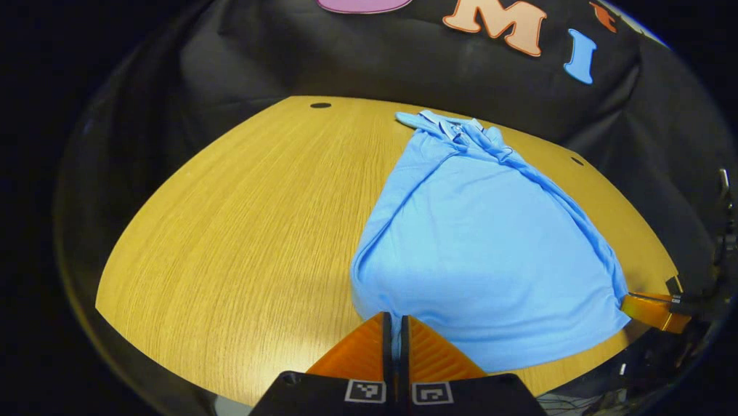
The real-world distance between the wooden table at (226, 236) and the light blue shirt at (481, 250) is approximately 23.8 centimeters.
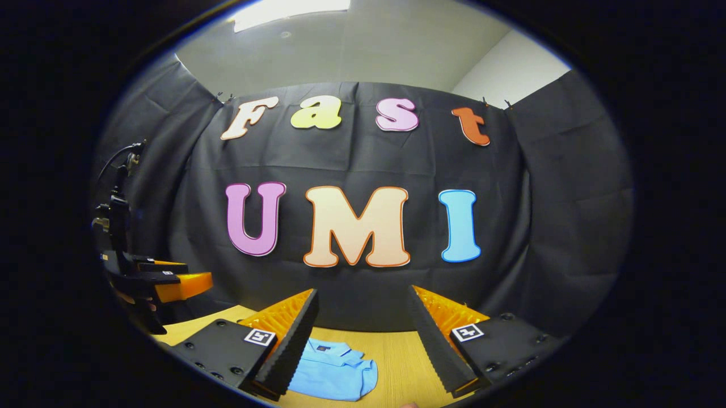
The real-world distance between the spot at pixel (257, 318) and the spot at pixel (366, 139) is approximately 70.3 centimeters.
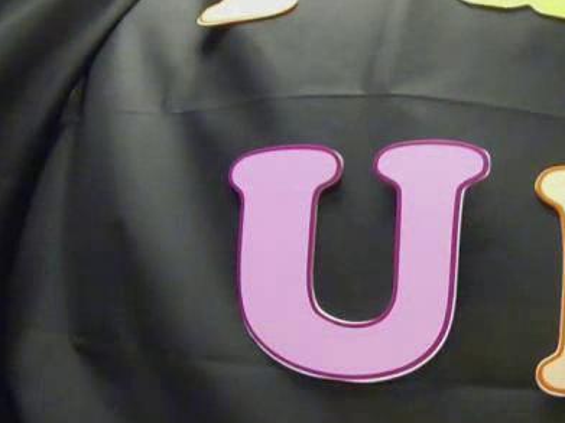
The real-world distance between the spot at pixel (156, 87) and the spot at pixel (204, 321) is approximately 42.2 centimeters.
